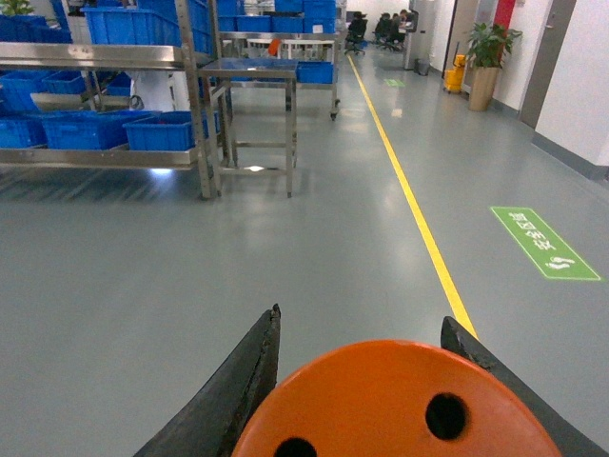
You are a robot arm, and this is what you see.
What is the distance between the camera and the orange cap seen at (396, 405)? That's 0.06 meters.
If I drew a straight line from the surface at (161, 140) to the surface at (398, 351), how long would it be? Just about 2.33 meters.
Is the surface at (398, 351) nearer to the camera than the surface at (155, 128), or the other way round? The surface at (398, 351) is closer to the camera.
